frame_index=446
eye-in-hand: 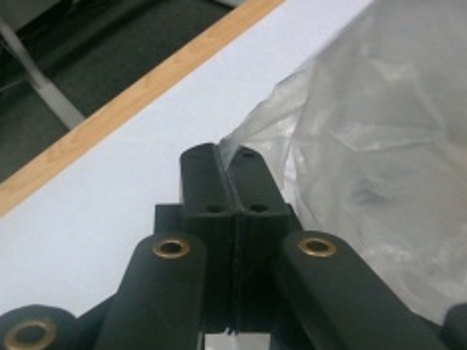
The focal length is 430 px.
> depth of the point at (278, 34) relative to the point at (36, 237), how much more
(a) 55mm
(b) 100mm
b
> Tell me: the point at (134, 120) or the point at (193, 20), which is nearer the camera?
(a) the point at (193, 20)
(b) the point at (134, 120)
b
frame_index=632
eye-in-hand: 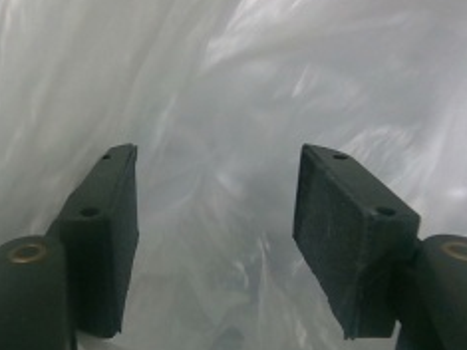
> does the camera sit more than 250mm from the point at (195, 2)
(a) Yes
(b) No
b
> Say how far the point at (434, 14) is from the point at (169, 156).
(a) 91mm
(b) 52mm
a
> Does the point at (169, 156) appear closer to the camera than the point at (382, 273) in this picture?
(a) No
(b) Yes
a
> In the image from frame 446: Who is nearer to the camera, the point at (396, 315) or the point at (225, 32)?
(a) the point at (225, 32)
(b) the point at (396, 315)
b
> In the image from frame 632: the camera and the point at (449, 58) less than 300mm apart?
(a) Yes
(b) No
a
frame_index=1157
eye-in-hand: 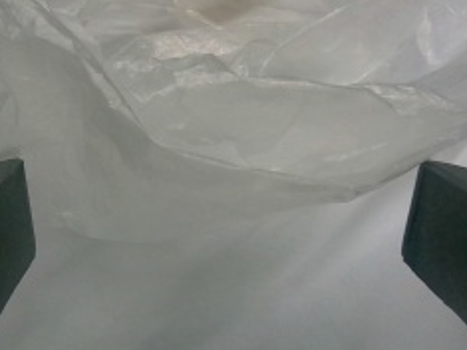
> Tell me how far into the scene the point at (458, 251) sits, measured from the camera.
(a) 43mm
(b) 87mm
b
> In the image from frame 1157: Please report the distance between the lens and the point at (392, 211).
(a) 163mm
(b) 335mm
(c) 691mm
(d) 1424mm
a
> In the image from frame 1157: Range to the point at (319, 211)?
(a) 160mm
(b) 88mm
a
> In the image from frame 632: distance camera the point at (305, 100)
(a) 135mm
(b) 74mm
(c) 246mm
a
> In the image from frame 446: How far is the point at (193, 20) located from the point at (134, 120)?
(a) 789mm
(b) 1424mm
b
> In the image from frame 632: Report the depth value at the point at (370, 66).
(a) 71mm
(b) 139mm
b
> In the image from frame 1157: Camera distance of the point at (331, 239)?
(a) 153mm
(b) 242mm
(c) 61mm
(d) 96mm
a
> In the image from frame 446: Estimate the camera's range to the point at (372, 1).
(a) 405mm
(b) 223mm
a
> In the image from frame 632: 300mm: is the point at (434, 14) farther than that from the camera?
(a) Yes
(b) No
b
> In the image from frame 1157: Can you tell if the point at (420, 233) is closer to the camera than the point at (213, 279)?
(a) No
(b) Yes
b
